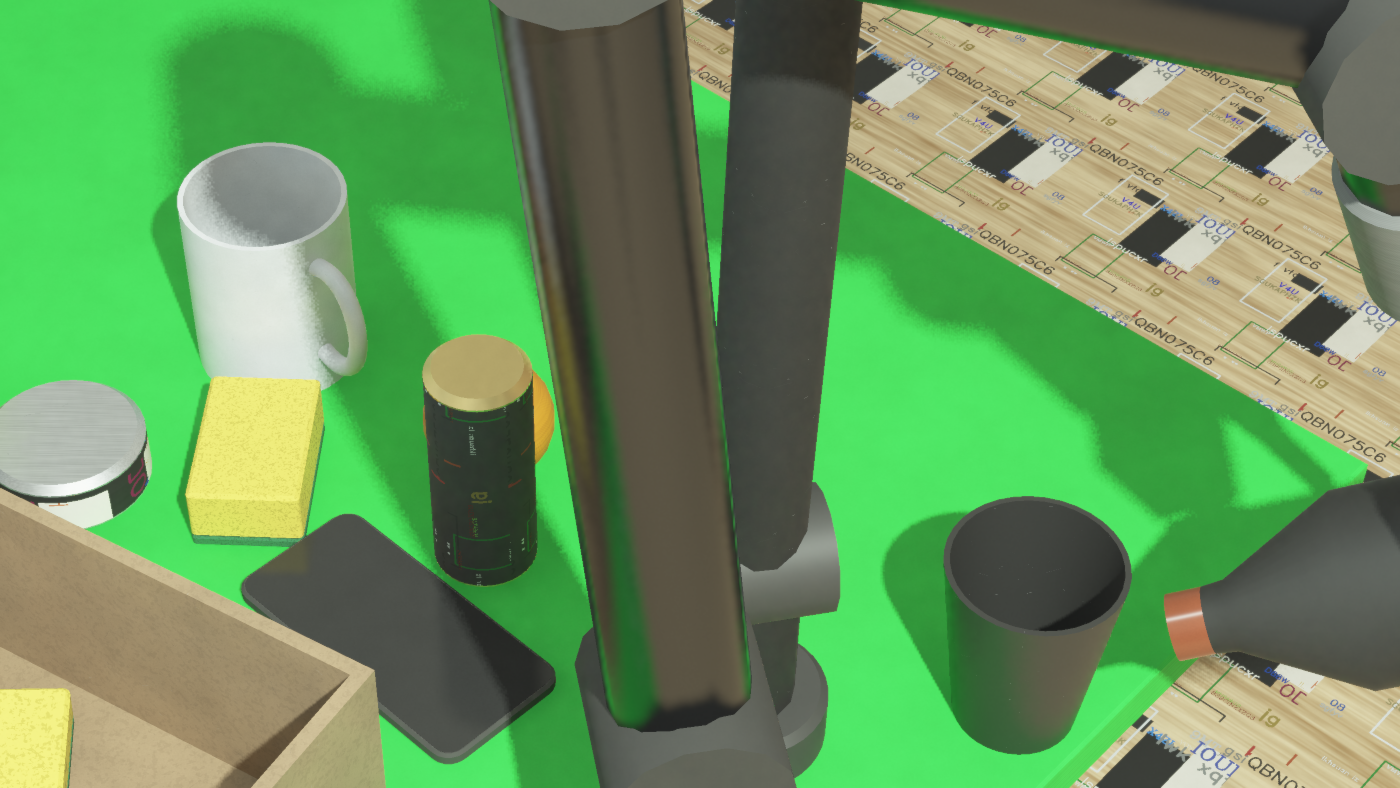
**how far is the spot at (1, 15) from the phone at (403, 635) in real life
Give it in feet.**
2.0 feet

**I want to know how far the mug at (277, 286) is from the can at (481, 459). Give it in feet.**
0.6 feet

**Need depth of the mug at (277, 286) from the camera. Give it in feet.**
4.5 feet

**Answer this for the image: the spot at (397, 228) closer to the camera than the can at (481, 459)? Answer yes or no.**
No

